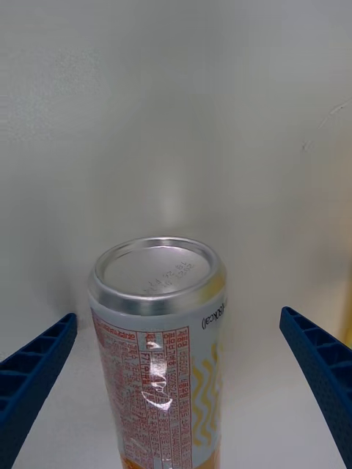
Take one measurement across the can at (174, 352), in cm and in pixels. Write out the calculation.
Physical size ≈ 4.5 cm
Edges: (100, 352), (221, 352)
Size in pixels = 221 - 100 = 121 px
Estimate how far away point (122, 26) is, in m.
0.098
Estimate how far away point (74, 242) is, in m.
0.125
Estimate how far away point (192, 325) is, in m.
0.090
